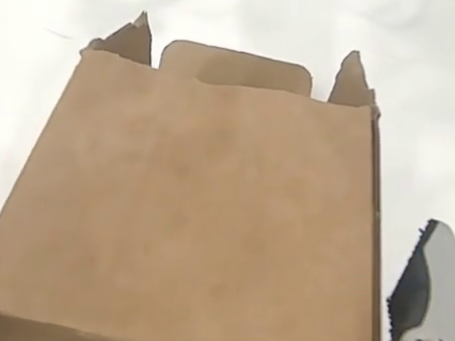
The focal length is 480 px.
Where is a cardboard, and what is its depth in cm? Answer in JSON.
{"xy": [178, 264], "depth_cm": 10.4}
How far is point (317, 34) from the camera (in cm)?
27.4
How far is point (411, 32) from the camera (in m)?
0.283
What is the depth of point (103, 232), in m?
0.109
